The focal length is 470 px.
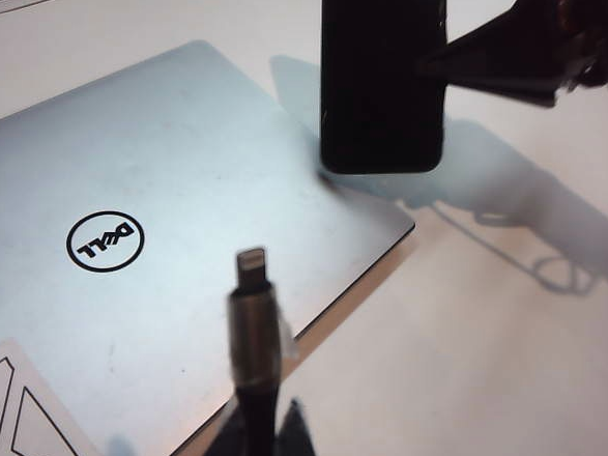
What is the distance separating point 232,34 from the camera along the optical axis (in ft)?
1.383

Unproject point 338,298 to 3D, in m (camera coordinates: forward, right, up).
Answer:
(0.279, 0.020, -0.042)

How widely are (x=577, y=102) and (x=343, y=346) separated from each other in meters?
0.366

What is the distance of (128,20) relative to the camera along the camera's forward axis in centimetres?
40.5

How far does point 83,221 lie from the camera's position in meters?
0.272

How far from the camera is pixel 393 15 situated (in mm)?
295

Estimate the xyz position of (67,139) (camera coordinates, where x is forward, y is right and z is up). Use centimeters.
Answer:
(30.1, -14.9, 5.6)

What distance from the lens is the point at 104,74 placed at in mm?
365

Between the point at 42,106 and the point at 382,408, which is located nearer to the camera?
the point at 382,408

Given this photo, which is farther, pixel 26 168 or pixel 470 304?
pixel 470 304

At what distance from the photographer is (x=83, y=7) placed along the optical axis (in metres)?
0.403

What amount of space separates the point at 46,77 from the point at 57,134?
80mm

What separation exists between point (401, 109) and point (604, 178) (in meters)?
0.231

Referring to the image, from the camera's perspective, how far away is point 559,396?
11.36 inches

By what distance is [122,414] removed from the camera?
22.2 centimetres

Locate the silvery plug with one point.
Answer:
(251,265)

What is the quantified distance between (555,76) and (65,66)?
13.21 inches

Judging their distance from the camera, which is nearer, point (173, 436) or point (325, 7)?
point (173, 436)
